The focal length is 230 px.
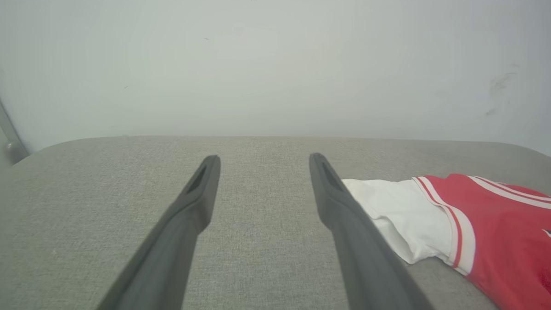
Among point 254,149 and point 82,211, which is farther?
point 254,149

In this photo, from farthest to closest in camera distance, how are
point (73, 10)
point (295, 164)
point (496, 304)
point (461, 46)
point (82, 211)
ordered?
point (461, 46) > point (73, 10) > point (295, 164) > point (82, 211) > point (496, 304)

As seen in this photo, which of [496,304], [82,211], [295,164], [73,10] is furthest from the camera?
[73,10]

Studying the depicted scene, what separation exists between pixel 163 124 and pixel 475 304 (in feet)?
2.16

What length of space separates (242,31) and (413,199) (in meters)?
0.47

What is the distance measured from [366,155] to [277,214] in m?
0.22

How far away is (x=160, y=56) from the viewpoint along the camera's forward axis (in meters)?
0.51

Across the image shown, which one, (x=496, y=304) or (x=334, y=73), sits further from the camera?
(x=334, y=73)

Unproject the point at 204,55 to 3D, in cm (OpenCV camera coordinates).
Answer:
(-16.7, -23.5, 51.7)

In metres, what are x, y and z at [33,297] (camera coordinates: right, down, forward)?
(-0.197, 0.117, 0.171)

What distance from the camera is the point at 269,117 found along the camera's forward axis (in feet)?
2.02

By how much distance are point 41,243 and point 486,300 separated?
1.392 ft

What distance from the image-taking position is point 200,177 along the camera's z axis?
0.09 m

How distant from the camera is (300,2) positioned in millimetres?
481

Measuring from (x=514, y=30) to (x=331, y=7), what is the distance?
52.9cm

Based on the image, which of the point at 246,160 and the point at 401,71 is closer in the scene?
the point at 246,160

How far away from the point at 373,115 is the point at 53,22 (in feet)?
2.67

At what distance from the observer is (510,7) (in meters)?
0.53

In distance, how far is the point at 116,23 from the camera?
18.24 inches

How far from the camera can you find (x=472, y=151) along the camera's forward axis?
452mm

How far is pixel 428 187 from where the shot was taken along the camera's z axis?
0.30 m

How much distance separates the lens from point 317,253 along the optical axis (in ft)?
0.73

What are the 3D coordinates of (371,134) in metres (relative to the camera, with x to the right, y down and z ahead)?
(0.292, -0.062, 0.676)
